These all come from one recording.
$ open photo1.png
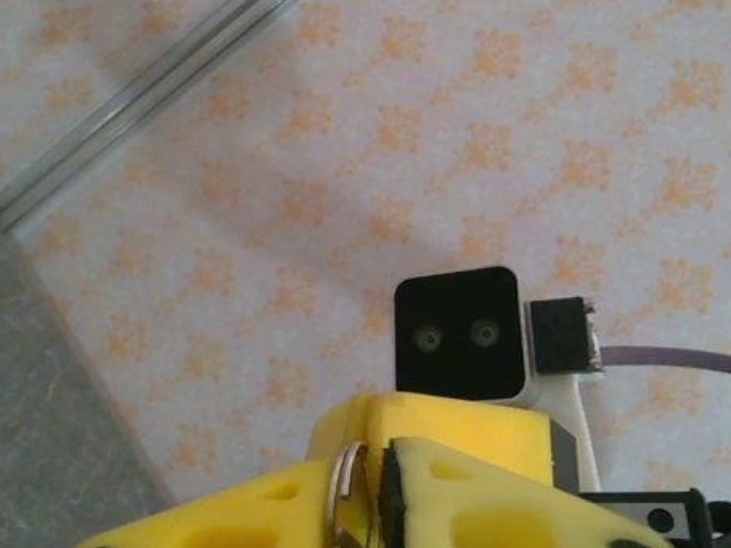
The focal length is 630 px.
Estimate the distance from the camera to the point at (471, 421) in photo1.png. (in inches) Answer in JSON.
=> {"value_in": 4.2}
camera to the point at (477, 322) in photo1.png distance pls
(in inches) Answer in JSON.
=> {"value_in": 7.7}
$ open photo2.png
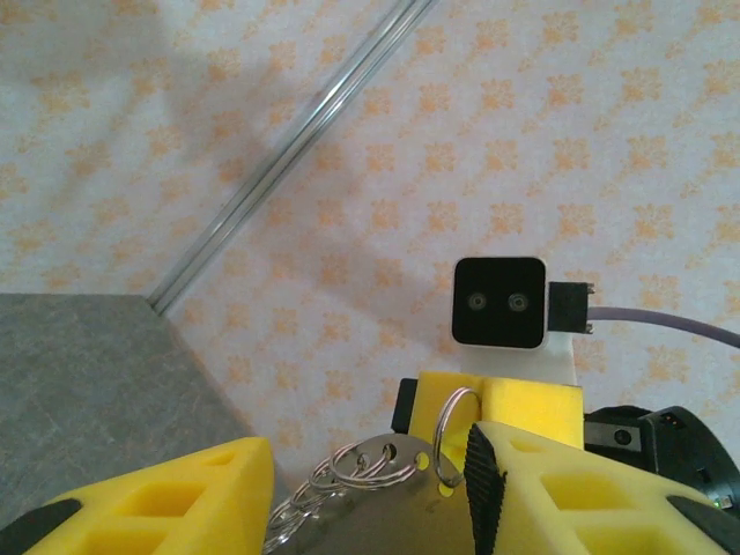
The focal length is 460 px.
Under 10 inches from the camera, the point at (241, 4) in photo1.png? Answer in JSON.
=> {"value": false}
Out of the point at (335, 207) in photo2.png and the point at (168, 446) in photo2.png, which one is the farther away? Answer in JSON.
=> {"value": "point at (335, 207) in photo2.png"}
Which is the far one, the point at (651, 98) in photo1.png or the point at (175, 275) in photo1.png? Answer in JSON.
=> {"value": "point at (175, 275) in photo1.png"}
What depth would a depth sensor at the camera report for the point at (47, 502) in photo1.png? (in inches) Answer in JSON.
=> {"value_in": 19.9}
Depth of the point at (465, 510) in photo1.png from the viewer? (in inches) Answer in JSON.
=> {"value_in": 2.9}
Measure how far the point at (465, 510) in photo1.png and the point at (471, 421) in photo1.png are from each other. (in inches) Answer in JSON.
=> {"value_in": 1.4}
